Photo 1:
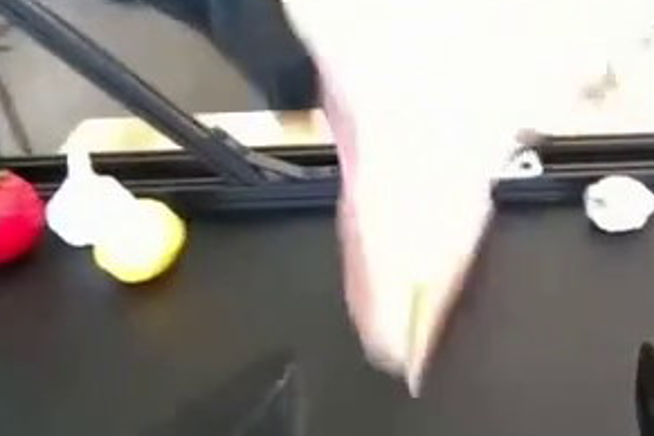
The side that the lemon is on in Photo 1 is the left.
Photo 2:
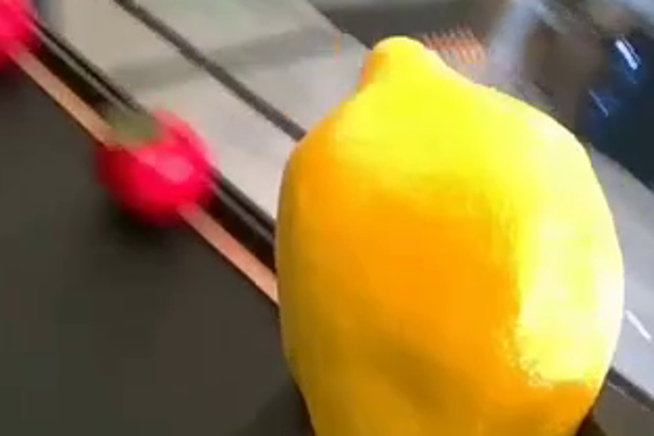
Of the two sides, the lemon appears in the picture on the right.
